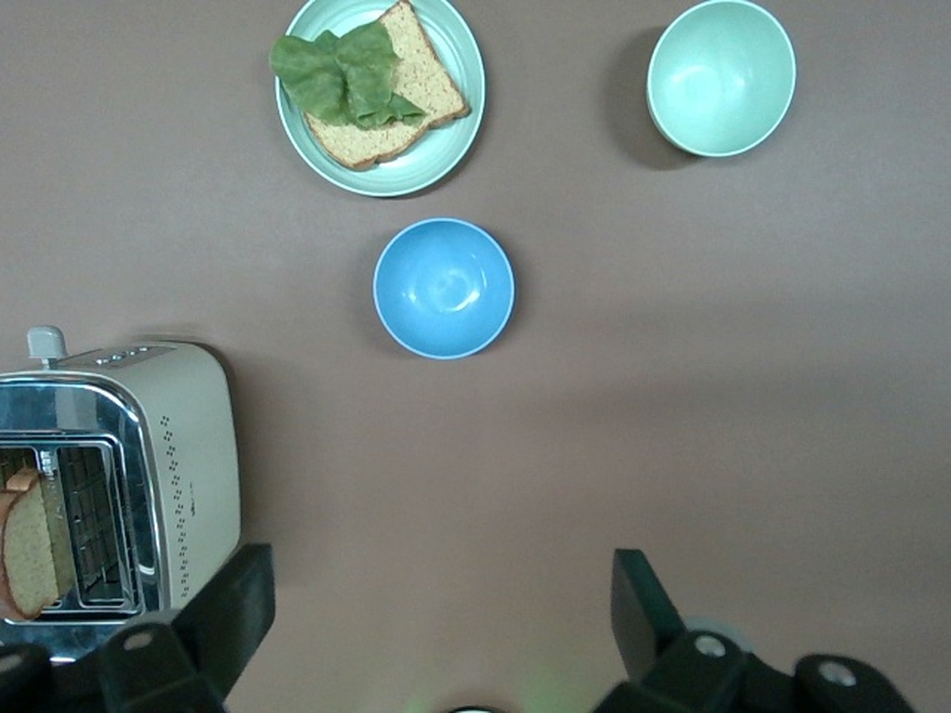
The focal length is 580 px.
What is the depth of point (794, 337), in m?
0.617
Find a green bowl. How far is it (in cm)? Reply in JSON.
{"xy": [721, 73], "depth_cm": 55.5}
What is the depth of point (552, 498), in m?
0.649
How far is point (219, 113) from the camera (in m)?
0.570
